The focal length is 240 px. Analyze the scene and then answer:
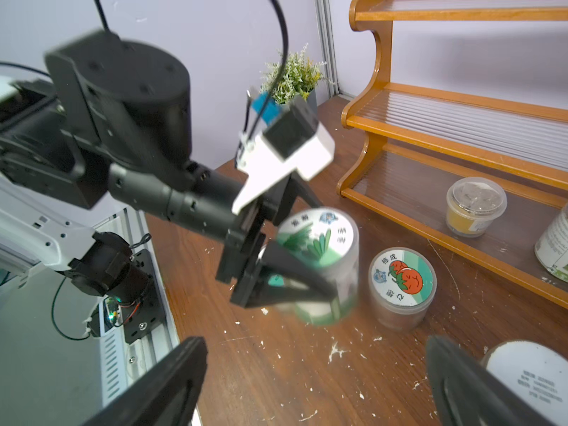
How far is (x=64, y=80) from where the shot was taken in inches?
6.01

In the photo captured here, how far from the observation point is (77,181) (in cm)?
19.4

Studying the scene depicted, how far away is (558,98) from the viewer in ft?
1.205

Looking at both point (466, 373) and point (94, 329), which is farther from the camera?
point (94, 329)

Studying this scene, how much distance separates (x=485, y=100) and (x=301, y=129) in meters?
0.390

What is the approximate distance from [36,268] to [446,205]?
100.0 cm

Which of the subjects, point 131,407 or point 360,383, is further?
point 360,383

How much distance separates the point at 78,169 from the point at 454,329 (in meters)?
0.459

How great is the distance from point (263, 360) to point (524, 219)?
494 millimetres

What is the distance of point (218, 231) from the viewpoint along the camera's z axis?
0.703 feet

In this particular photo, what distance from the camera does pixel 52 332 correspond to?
0.521m

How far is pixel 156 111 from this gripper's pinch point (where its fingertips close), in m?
0.148

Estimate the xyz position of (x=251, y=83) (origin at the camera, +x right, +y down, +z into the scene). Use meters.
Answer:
(-0.094, -0.361, 0.722)

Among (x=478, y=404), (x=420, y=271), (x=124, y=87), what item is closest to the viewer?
(x=478, y=404)

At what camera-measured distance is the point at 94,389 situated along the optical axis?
0.422 metres

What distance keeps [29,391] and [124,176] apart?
510 mm

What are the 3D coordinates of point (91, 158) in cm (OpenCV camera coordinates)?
(-14.8, -3.9, 19.8)

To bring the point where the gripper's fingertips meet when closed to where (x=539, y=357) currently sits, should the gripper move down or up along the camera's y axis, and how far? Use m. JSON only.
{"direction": "down", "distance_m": 0.076}

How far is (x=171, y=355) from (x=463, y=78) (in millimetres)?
652

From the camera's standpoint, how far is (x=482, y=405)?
5.7cm

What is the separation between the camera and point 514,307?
0.314 m

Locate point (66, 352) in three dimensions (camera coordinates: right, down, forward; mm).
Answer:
(-407, 244, 483)

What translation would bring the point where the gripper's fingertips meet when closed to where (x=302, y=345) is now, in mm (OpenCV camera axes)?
(23, 142, 277)

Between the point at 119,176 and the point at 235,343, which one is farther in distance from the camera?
the point at 235,343

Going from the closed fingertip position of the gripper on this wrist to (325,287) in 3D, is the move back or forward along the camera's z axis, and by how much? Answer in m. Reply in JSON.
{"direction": "forward", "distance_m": 0.114}

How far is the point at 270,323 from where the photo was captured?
1.335 ft

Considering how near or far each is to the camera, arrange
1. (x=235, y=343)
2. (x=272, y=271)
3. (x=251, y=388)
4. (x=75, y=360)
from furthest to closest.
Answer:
(x=75, y=360) > (x=235, y=343) > (x=251, y=388) > (x=272, y=271)
